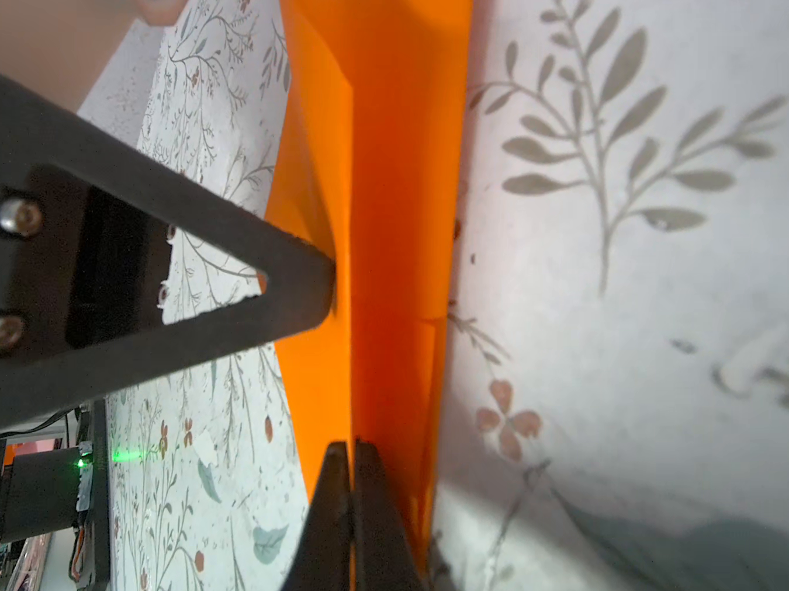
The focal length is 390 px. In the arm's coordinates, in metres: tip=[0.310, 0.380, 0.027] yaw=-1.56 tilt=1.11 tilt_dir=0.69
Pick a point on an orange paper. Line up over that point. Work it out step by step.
Orange paper: at (386, 391)
Going straight down, the gripper lands at: (377, 461)
Gap right in the picture ≈ 0.007 m
Gap up in the picture ≈ 0.016 m
Picture right, in the arm's axes = (cos(yaw), sin(yaw)) = (cos(-1.56), sin(-1.56)) = (0.011, -1.000)
Picture up, in the arm's axes = (-sin(yaw), cos(yaw)) = (1.000, 0.011)
Move = gap right · picture right + gap up · picture up = 0.007 · (0.011, -1.000) + 0.016 · (1.000, 0.011) = (0.016, -0.007) m
Goal = tip + move = (0.310, 0.380) + (0.016, -0.007) = (0.326, 0.373) m
Distance to move = √(0.016² + (-0.007)²) = 0.017 m
Already lined up (within 0.02 m)? 0.017 < 0.02, so yes
